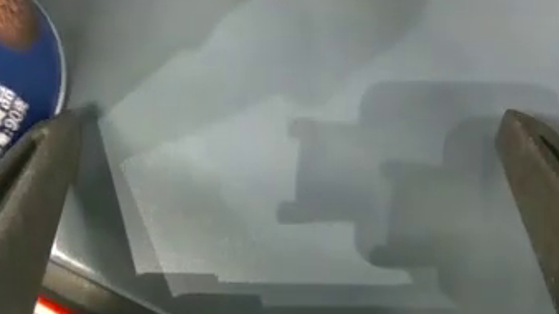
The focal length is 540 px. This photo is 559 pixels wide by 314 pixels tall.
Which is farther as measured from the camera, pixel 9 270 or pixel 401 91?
pixel 401 91

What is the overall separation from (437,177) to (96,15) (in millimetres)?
97

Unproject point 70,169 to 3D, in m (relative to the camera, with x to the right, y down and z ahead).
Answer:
(-0.049, 0.003, 0.124)

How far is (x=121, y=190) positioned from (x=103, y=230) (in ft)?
0.034

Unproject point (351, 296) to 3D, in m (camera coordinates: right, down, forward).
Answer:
(0.016, 0.032, 0.124)

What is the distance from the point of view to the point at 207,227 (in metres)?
0.127

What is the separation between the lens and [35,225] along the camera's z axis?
0.330ft

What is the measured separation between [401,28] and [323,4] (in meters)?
0.022

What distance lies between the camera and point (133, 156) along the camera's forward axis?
0.131 metres

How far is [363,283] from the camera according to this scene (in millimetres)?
126

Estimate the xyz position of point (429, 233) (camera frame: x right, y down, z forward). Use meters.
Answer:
(0.035, 0.018, 0.130)

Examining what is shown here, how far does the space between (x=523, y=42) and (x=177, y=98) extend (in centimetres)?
9.2

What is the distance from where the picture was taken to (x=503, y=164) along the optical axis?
0.431ft

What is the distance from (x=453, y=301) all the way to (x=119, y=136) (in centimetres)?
8.7

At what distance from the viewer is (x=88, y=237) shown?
12.5 centimetres

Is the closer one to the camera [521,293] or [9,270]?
[9,270]

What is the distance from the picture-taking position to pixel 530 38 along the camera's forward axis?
14.8cm

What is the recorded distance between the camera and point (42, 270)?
104 millimetres

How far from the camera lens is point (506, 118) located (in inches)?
5.18

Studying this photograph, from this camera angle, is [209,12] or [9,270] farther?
[209,12]

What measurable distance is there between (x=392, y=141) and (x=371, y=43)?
27mm
